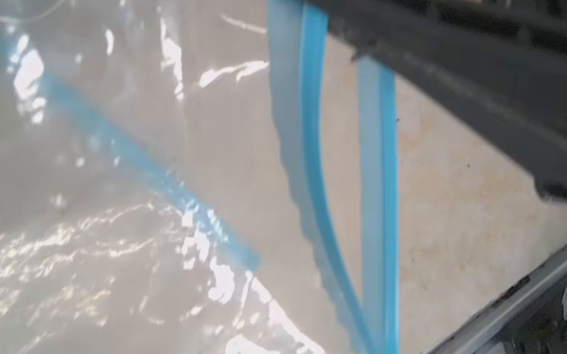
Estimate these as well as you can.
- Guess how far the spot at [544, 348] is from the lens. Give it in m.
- Approximately 0.450 m.
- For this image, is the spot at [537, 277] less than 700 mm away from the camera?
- Yes
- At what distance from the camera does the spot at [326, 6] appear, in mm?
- Around 87 mm.
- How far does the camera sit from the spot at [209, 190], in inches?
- The depth is 12.1 in.
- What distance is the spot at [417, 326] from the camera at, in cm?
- Depth: 40.2 cm.
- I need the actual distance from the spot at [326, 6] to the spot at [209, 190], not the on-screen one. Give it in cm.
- 22.9 cm or so.
